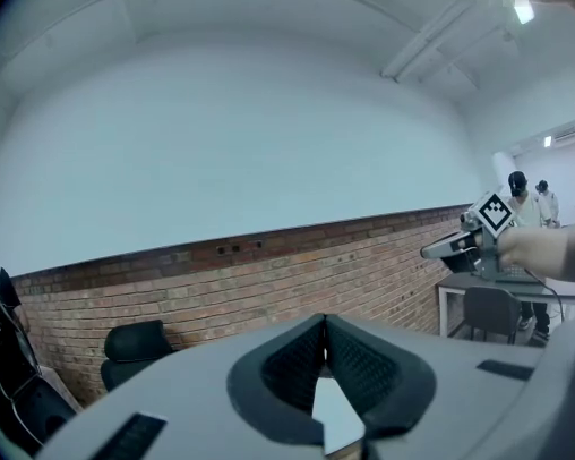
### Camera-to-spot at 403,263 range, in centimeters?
109.0cm

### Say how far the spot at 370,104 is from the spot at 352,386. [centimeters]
153.2cm

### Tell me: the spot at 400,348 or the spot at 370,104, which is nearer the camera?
the spot at 400,348

